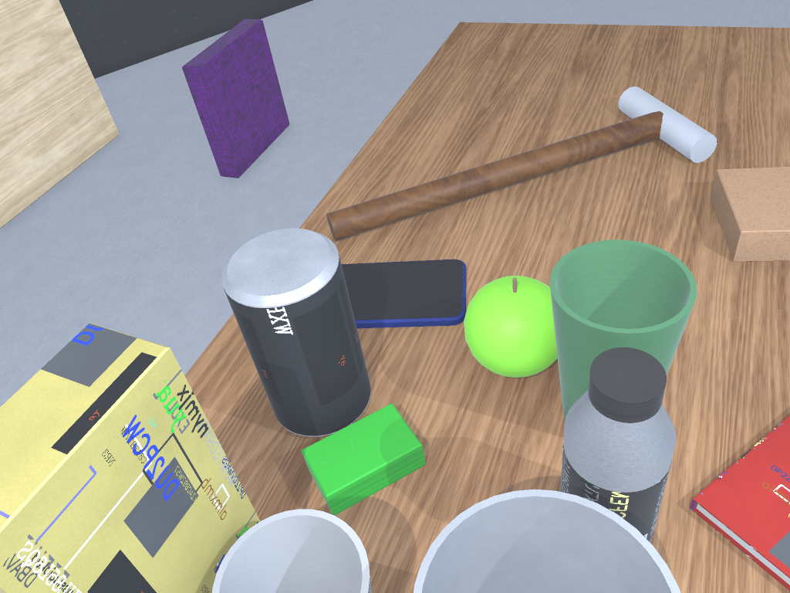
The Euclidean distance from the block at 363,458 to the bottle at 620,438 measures 159 millimeters.
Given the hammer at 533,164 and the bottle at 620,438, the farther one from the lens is the hammer.
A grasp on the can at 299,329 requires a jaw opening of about 62 millimeters.
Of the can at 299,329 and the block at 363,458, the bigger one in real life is the can.
